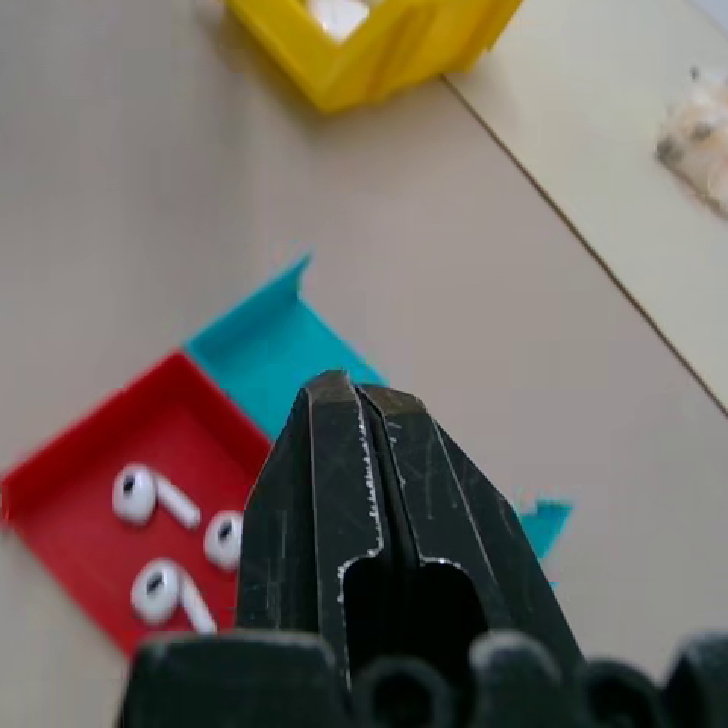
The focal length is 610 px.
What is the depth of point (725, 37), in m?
0.571
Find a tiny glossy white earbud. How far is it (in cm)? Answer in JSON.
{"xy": [223, 531], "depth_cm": 20.0}
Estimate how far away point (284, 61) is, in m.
0.298
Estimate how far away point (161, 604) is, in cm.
18.1
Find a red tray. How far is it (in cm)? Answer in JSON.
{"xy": [170, 423], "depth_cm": 21.3}
